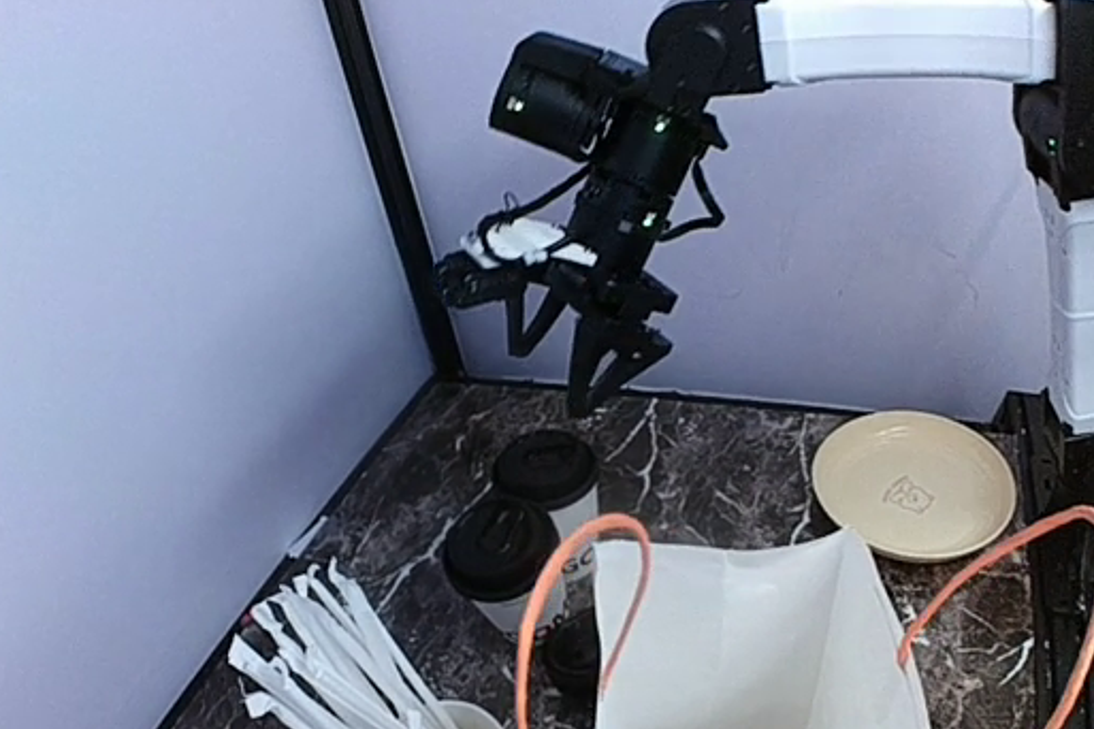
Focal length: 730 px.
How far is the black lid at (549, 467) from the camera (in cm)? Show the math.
Physical size ≈ 8.0 cm
Edge pixels: (505, 449), (592, 485)
Apparent size = √((592 − 505)² + (485 − 449)²) = 94 px
Distance = focal length × physical size / apparent size = 730 × 8.0 / 94 = 62.1 cm
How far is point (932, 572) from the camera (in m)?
0.560
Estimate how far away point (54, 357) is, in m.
0.493
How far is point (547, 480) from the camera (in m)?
0.571
